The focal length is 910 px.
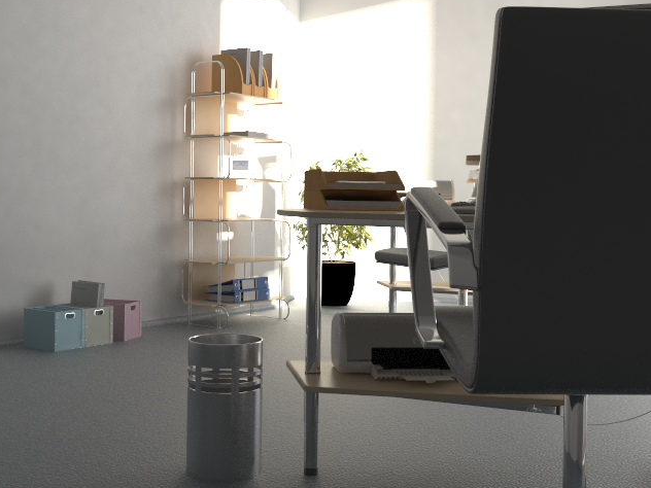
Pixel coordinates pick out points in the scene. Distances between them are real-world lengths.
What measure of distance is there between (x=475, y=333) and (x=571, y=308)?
0.50ft

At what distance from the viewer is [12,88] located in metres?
4.55

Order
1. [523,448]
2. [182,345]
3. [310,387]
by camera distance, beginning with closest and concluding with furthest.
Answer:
[310,387], [523,448], [182,345]

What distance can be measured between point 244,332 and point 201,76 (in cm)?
164

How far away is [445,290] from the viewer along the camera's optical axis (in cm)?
508

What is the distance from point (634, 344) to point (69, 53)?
13.2 ft

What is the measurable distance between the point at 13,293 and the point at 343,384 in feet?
9.08

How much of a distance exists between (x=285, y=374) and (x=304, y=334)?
3.91 ft

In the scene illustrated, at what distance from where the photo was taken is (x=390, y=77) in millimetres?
6957

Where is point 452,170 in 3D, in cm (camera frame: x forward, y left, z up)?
(692, -96, 56)

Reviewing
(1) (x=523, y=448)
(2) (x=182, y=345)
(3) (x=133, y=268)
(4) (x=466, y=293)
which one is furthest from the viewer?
(3) (x=133, y=268)

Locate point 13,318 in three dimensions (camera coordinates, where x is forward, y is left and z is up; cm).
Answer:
(463, 159, -38)

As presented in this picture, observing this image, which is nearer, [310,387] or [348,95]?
[310,387]

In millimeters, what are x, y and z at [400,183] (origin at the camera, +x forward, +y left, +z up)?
(2556, -208, 169)

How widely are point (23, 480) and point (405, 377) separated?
3.45 ft

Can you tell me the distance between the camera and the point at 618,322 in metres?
1.44

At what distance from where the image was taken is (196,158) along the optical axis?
5.66m

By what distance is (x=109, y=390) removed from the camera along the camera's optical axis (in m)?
3.58

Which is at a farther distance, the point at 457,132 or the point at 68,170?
the point at 457,132

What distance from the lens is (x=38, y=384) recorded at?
144 inches

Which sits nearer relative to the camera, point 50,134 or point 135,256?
point 50,134

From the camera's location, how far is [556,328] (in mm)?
1429

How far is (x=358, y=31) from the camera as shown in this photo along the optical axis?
698 cm
